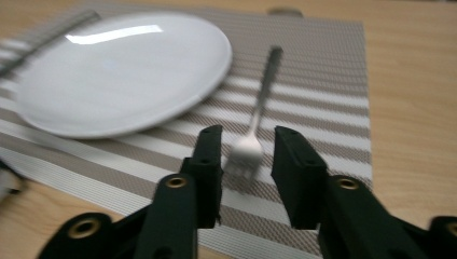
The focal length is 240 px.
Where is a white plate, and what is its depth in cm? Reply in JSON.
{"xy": [124, 75], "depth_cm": 23.3}
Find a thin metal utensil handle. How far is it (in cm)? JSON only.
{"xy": [275, 56], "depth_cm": 24.5}
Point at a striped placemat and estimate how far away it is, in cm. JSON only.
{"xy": [110, 169], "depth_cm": 16.4}
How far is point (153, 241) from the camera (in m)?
0.049
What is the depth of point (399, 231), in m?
0.051
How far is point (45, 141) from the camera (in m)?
0.186
